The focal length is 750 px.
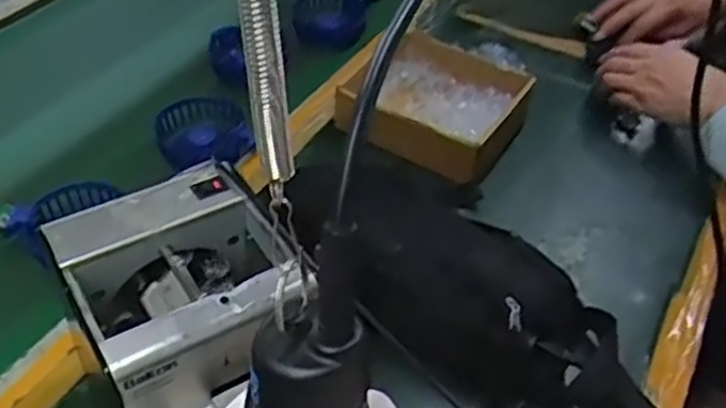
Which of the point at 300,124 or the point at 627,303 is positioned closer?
the point at 627,303

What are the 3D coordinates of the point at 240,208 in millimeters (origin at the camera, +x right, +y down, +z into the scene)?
(-75, 3, 458)

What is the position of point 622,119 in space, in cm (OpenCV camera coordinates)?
(23.0, -7.5, 66.3)

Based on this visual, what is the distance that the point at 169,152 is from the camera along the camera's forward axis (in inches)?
26.41

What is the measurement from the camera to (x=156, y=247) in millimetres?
443

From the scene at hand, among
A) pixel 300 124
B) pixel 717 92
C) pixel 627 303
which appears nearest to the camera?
pixel 717 92

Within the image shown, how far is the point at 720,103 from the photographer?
0.47 m

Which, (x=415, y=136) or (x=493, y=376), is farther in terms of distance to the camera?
(x=415, y=136)

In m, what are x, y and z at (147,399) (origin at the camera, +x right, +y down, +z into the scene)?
(-0.123, 0.112, 0.428)

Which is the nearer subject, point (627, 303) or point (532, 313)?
point (532, 313)

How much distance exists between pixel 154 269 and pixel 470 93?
35.5cm

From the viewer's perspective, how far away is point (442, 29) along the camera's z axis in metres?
0.80

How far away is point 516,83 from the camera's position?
0.66 metres

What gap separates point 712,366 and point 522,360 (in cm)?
39.0

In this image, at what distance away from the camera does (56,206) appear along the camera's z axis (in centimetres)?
61.4

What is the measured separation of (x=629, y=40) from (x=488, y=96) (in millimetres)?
129

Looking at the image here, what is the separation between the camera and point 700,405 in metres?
0.85

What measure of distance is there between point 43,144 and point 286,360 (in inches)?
21.79

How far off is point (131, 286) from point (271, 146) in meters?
0.29

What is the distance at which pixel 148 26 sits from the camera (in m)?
0.79

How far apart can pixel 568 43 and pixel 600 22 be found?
49 millimetres

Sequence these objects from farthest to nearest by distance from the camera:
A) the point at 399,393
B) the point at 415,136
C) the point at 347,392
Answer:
the point at 415,136 → the point at 399,393 → the point at 347,392

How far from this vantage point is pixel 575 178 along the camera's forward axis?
0.67 meters
